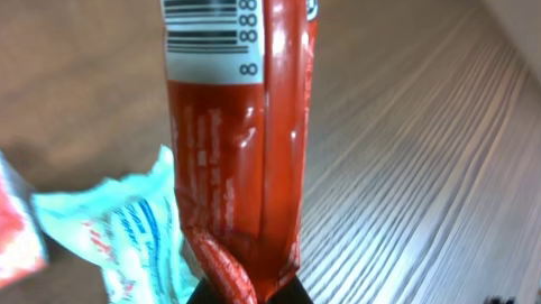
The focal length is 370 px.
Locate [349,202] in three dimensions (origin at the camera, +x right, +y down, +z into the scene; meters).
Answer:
(0.068, 0.044, 0.324)

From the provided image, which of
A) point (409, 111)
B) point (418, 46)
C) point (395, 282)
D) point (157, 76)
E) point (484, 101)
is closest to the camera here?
point (157, 76)

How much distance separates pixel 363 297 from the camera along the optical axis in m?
0.30

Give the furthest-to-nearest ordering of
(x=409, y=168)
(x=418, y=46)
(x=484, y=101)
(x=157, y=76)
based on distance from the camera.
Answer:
(x=484, y=101), (x=418, y=46), (x=409, y=168), (x=157, y=76)

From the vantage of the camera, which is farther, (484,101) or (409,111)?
(484,101)

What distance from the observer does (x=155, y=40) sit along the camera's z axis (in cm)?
26.4

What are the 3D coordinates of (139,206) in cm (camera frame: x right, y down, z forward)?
(-6.7, 2.8, 18.4)

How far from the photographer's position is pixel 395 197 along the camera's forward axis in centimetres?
35.6

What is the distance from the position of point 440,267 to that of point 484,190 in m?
0.13

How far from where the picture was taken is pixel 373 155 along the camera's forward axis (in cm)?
35.5

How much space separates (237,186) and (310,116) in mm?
272

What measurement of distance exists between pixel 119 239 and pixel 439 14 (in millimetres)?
500

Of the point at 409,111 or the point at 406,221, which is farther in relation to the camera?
the point at 409,111

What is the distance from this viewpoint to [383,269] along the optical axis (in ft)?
1.06

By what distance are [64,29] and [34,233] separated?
0.14 meters

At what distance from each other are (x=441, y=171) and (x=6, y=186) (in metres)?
0.39

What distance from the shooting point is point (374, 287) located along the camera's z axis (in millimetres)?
313

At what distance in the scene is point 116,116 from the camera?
9.27 inches

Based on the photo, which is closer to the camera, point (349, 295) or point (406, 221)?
point (349, 295)

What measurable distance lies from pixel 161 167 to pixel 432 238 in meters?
0.28

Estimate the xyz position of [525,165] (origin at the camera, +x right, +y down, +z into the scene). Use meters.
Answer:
(0.346, 0.018, 0.510)

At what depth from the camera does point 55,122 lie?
215mm

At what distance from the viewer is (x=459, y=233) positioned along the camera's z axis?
0.39 metres
